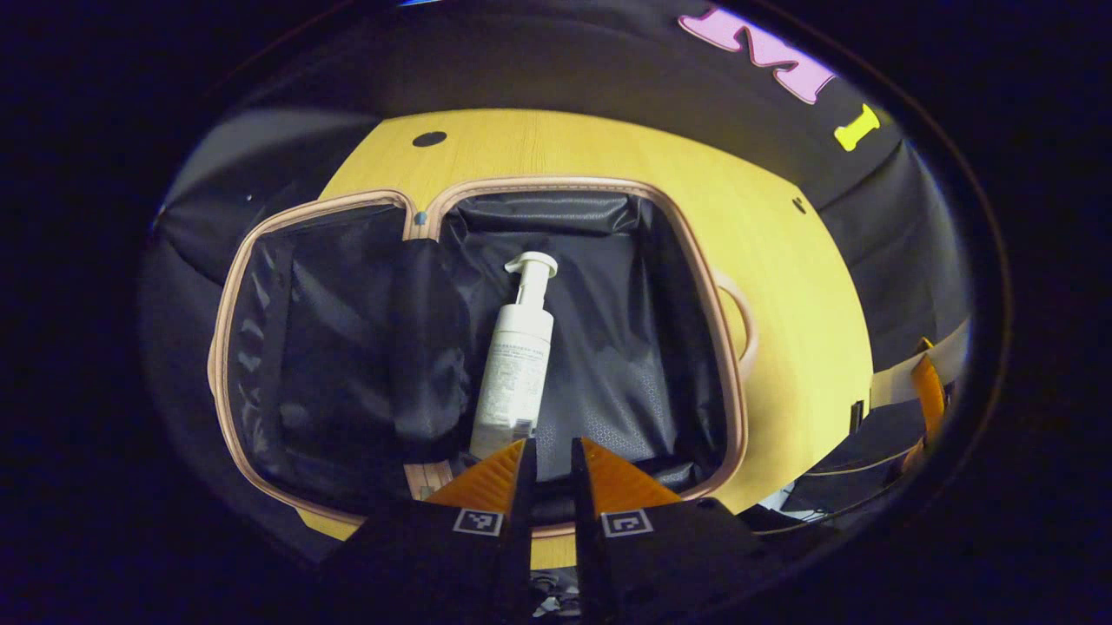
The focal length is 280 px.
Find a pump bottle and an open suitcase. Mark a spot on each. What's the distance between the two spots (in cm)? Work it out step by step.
Pump bottle: at (514, 365), depth: about 19.2 cm
Open suitcase: at (738, 382), depth: about 17.9 cm
Offset in the image plane: about 16.9 cm
Depth offset = 19.2 - 17.9 = 1.3 cm
Distance = sqrt(offset in the image plane^2 + depth offset^2) = sqrt(16.9^2 + 1.3^2) = 16.9 cm
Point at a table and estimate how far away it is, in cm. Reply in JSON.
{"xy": [782, 286], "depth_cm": 34.7}
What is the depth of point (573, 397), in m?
0.224
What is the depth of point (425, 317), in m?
0.166
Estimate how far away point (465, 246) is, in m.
0.253
